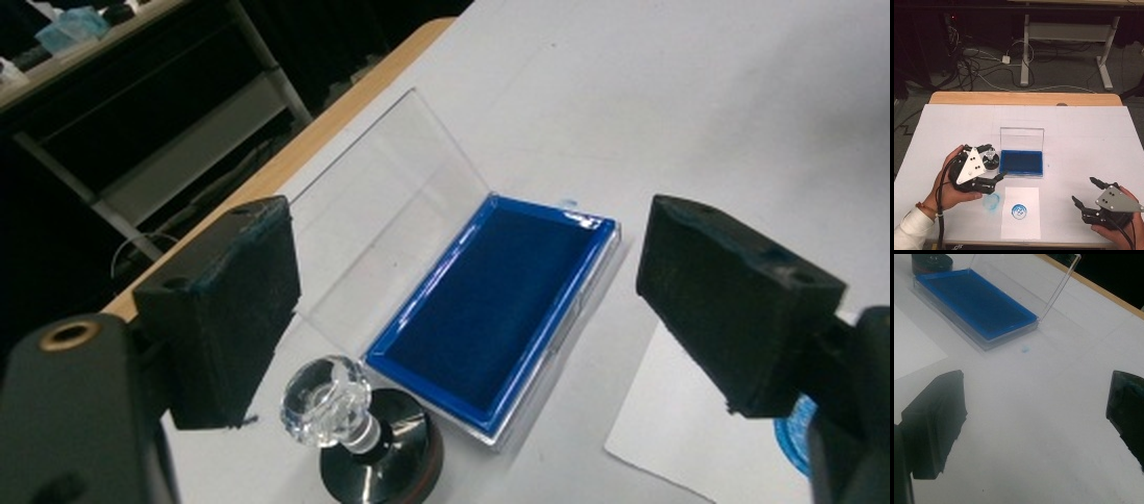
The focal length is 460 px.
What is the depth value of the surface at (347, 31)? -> 86.3in
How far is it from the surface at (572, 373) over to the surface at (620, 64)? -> 11.1in
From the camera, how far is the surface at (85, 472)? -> 1.8in
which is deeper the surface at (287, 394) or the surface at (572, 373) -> the surface at (572, 373)
